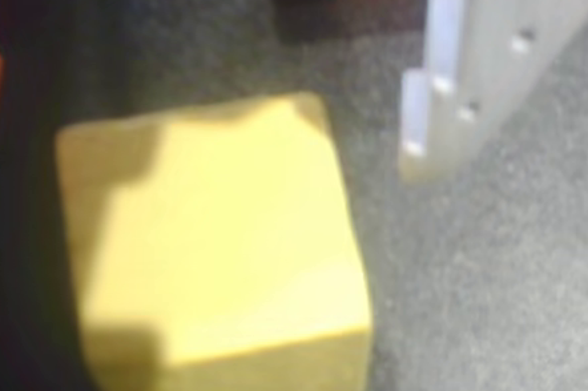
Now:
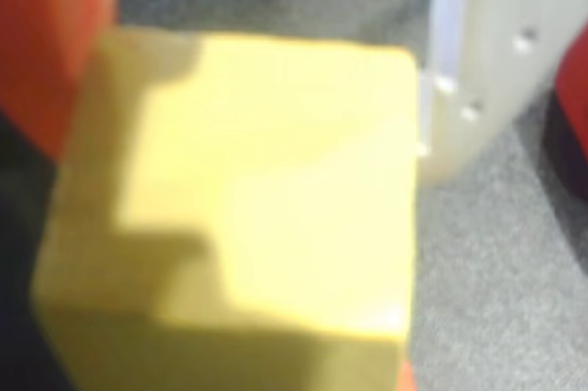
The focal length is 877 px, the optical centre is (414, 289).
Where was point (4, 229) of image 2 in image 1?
out of view
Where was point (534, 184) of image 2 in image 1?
out of view
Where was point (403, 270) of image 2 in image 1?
moved
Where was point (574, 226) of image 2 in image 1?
out of view
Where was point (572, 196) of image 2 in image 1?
out of view
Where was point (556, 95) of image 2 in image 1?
out of view
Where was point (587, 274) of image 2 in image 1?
out of view
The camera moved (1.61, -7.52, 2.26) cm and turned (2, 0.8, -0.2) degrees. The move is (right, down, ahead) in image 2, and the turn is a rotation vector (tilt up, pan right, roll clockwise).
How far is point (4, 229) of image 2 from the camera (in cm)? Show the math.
In image 1: out of view, so can't triangulate
Depth by eye: about 14.0 cm
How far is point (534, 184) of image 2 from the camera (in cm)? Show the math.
In image 1: out of view, so can't triangulate
Depth by eye: about 15.4 cm
